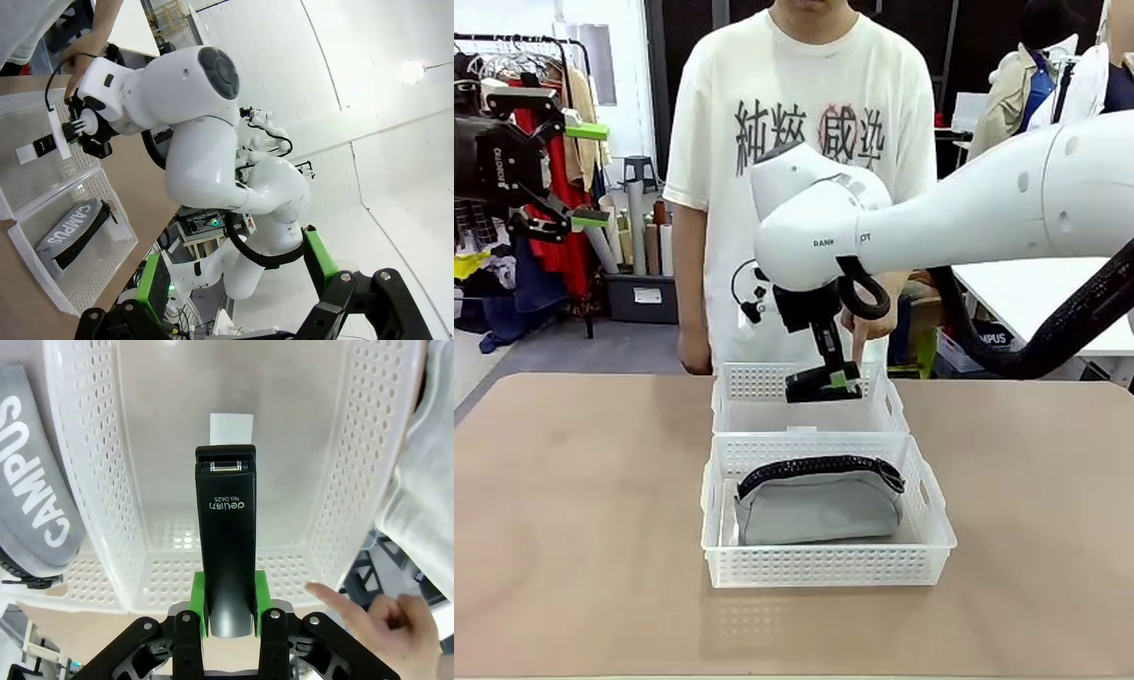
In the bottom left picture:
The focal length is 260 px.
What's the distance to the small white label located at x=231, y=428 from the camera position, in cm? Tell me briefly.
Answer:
It's roughly 20.3 centimeters from the lens.
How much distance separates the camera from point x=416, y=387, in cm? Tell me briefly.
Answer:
That's 11.8 centimeters.
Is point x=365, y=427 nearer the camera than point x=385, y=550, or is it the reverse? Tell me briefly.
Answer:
I'd say point x=365, y=427.
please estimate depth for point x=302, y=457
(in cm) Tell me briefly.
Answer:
22.4 centimeters, roughly.
